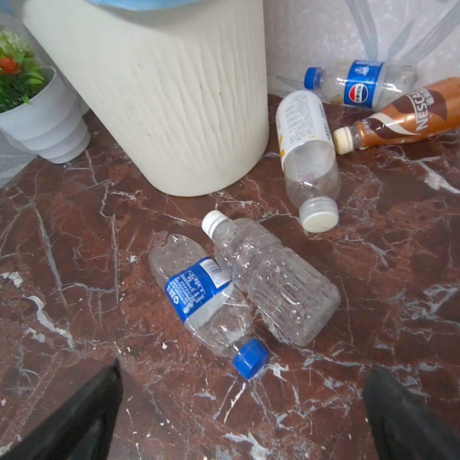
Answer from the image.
To get to the blue-capped bottle at (363,83), must the labelled bottle at (211,306) move right or left in the picture?
(1) right
(2) left
Answer:
(1) right
Is the white-labelled bottle at (304,135) over to the right of my hand?
(1) Yes
(2) No
Answer:
(1) Yes
Which is it in the photo: is the white-labelled bottle at (304,135) up or down from the labelled bottle at (211,306)?
(1) down
(2) up
Answer:
(2) up
In the image, should the blue-capped bottle at (363,83) move up or down to reach the labelled bottle at (211,306)?
(1) up
(2) down
Answer:
(2) down
